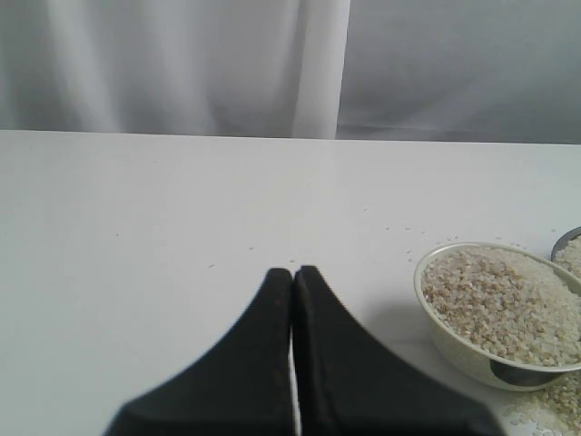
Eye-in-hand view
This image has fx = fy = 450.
Question: What depth would a depth sensor at the camera report for the point at column 164, row 104? In cm, please. No need to be exact. Reply in plain English.
Answer: Roughly 69 centimeters from the viewpoint.

Question: Give a pixel on a bowl, and its distance along the optical axis in cm. Not visible? Then just say 'missing'.
Answer: column 428, row 304, 31 centimeters

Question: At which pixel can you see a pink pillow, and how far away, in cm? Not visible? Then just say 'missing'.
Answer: missing

